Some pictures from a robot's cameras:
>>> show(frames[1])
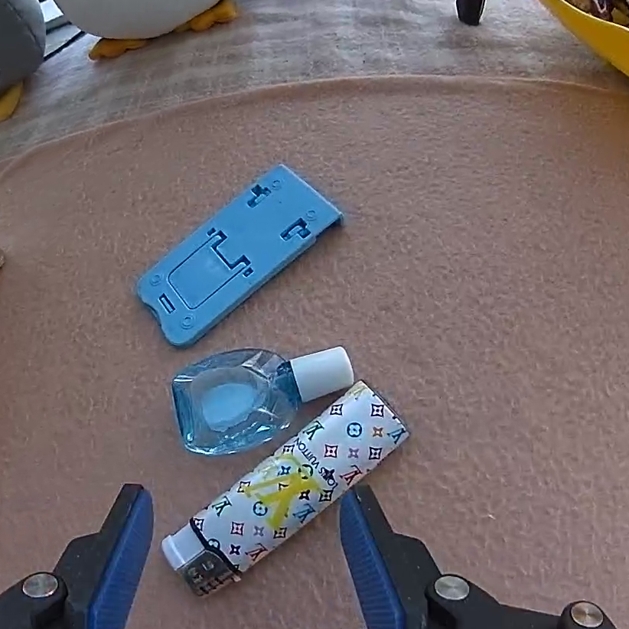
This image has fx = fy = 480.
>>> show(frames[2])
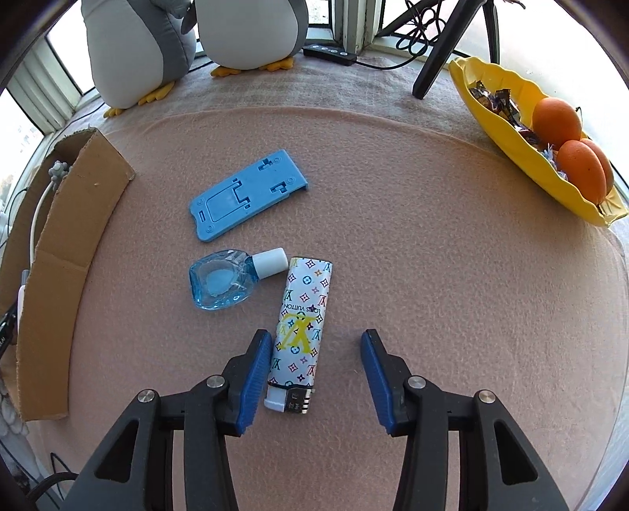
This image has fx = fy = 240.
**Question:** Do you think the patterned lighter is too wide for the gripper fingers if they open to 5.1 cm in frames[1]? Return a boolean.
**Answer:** false

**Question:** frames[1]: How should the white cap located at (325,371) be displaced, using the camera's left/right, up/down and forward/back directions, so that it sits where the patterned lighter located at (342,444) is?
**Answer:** right 0.4 cm, then down 2.1 cm, then back 0.7 cm

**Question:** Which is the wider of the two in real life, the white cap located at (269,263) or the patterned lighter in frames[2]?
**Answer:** the patterned lighter

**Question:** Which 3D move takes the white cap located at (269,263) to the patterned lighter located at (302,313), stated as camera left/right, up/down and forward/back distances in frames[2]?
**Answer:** right 1.8 cm, then down 2.5 cm, then back 0.8 cm

